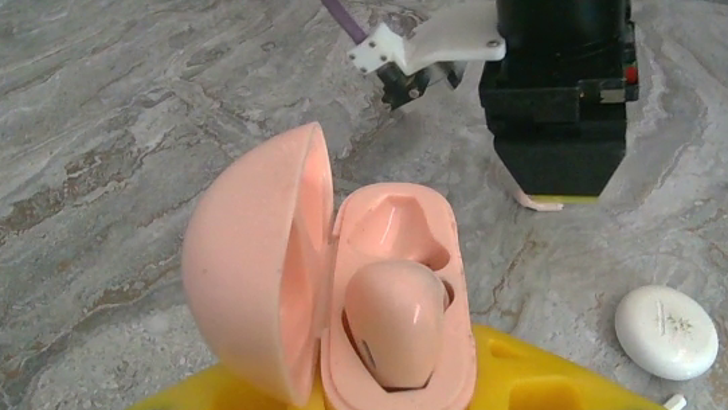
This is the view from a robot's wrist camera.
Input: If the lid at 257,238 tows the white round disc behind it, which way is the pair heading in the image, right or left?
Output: Left
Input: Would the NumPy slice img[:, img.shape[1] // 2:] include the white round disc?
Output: Yes
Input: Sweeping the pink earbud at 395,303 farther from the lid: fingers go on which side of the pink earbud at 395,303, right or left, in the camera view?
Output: Left
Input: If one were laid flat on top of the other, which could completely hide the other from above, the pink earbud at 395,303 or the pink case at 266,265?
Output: The pink case
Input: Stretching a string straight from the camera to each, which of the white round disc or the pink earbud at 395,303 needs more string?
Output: The white round disc
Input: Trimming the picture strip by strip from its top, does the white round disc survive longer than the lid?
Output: Yes
